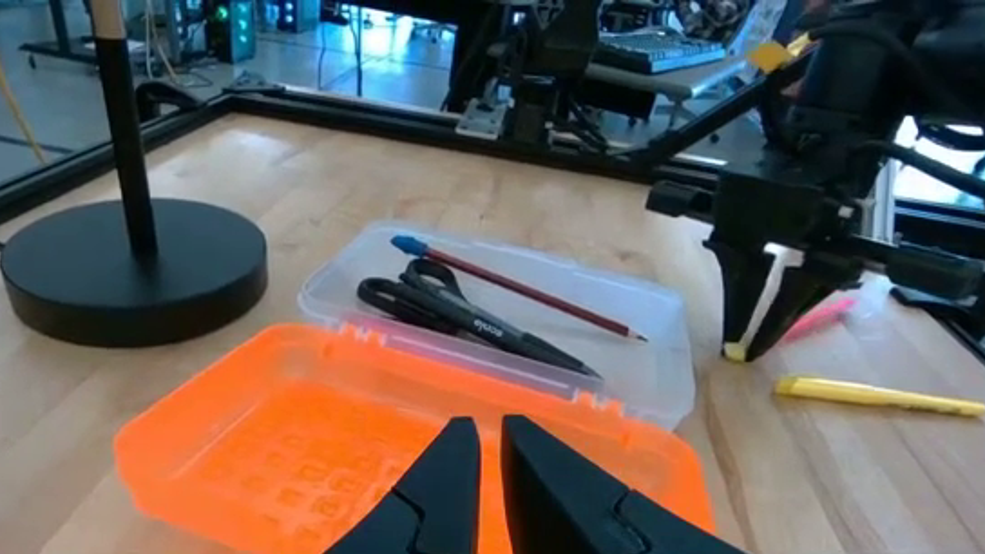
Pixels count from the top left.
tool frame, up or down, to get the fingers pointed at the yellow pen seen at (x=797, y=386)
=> down
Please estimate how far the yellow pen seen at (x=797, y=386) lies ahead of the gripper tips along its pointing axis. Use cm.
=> 23.0cm
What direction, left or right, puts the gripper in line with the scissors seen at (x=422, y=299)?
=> left
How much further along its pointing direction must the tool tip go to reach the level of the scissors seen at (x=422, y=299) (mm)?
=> 257mm
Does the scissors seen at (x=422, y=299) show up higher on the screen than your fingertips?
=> yes
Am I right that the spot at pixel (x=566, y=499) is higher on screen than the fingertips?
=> no
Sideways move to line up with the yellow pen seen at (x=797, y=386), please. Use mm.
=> 216mm right
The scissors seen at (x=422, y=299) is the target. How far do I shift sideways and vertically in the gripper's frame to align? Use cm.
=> 1.6cm left; 5.1cm down
